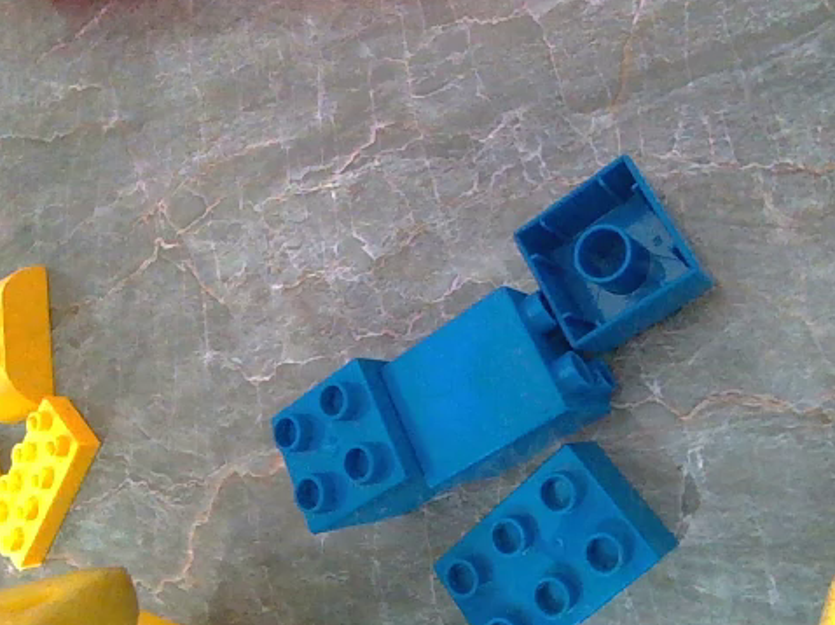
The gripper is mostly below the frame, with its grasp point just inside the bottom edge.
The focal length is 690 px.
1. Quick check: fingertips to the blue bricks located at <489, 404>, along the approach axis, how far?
2.4 in forward.
